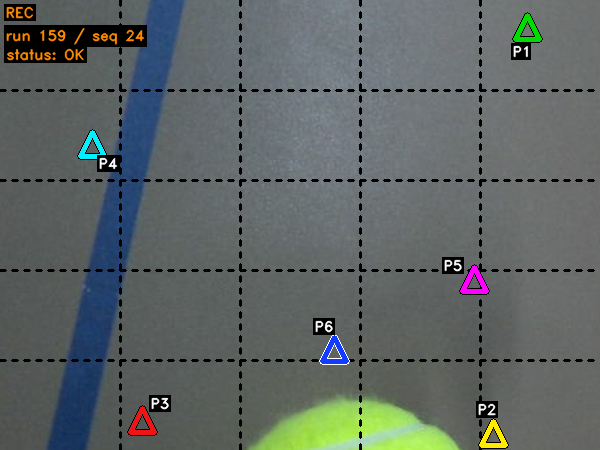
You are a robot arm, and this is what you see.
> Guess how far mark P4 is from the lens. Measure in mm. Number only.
192
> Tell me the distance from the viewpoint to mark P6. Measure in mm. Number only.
191
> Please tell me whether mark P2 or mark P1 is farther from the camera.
mark P1
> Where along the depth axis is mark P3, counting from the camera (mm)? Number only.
178
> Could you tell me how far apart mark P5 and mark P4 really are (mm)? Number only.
131
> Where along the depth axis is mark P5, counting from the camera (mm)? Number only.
203
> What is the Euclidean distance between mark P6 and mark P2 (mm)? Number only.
60
